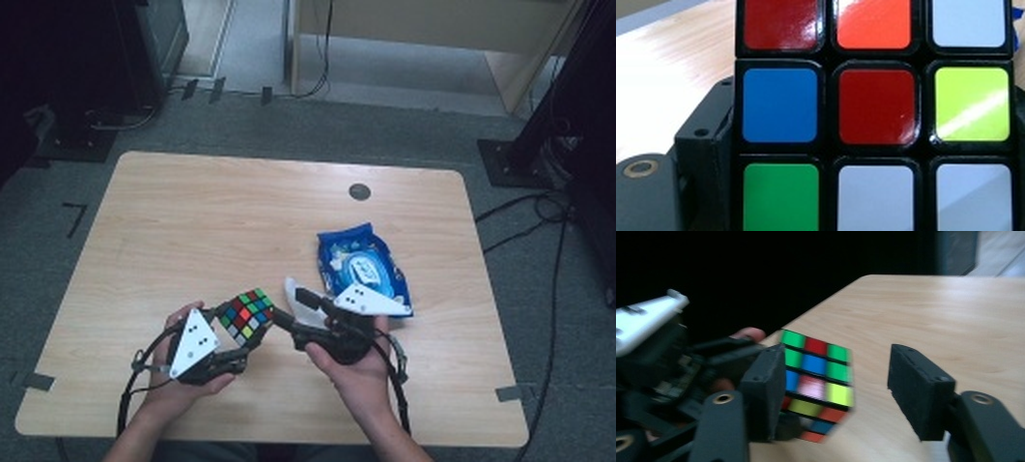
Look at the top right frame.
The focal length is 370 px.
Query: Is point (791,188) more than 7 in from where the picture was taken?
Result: No
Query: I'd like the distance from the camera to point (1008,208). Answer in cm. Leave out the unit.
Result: 8.0
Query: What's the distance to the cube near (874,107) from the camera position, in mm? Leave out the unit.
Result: 81
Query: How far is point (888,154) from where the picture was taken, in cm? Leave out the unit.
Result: 8.2
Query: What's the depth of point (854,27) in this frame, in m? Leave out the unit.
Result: 0.081
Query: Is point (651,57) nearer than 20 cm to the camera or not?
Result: No
